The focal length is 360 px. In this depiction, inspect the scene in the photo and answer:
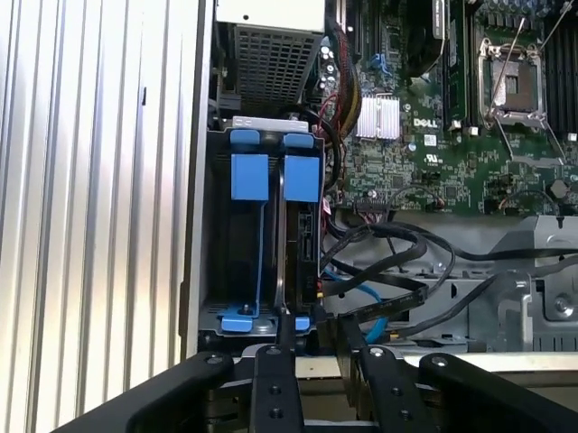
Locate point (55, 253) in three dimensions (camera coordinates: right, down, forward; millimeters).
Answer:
(-216, 30, 329)

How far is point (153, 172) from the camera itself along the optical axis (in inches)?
13.91

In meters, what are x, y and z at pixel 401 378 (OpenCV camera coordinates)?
(0.031, 0.043, 0.097)

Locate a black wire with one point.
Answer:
(390, 303)

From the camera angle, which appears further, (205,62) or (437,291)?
(437,291)

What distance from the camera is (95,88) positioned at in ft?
1.148

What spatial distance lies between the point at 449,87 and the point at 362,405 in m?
0.356

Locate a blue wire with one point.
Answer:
(377, 328)

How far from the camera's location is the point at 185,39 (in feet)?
1.220

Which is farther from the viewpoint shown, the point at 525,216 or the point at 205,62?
the point at 525,216

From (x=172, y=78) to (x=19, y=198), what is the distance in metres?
0.185

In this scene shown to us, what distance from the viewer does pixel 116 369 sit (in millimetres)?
328

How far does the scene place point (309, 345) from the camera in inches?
7.73

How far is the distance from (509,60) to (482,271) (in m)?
0.233

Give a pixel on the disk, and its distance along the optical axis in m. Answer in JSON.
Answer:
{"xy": [304, 238], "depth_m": 0.208}

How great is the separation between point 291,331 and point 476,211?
0.309 meters

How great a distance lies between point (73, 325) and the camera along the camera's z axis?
32.6cm

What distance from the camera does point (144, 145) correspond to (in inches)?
13.94

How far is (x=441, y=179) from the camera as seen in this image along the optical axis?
0.366m

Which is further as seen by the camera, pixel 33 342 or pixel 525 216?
pixel 525 216
